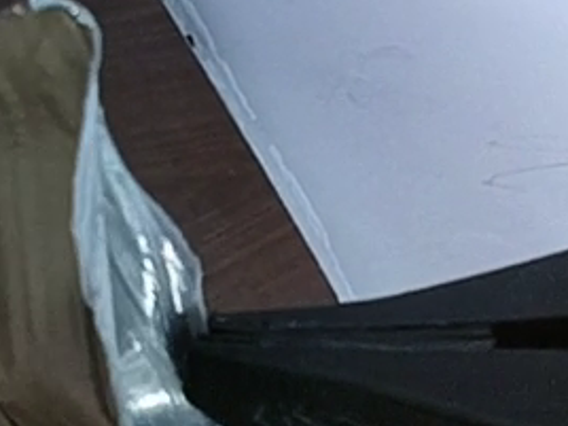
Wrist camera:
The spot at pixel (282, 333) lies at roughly 12.5 cm from the camera.
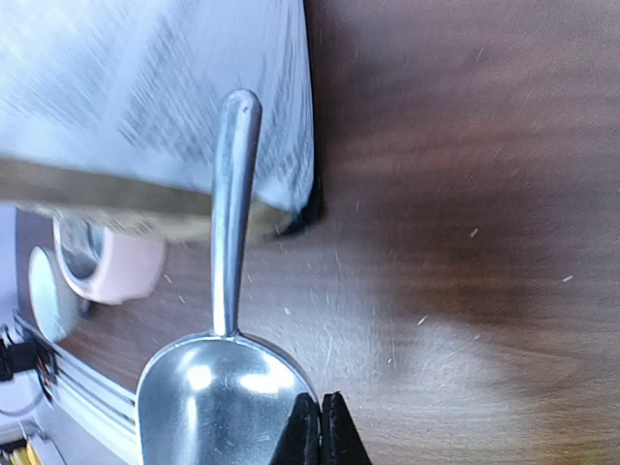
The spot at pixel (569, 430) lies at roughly 13.1 cm from the camera.
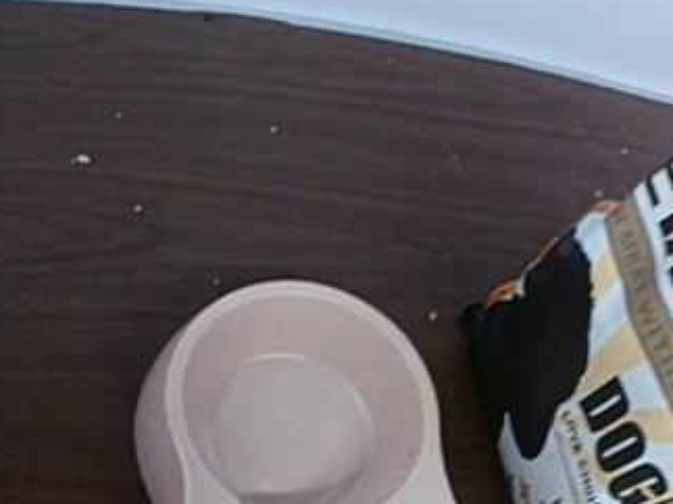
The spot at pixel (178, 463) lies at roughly 30.0 cm from the camera.
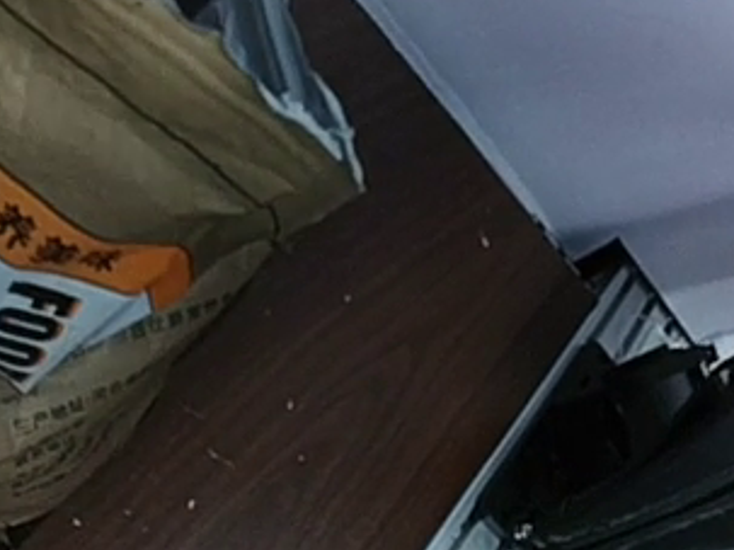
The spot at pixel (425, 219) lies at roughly 60.3 cm from the camera.
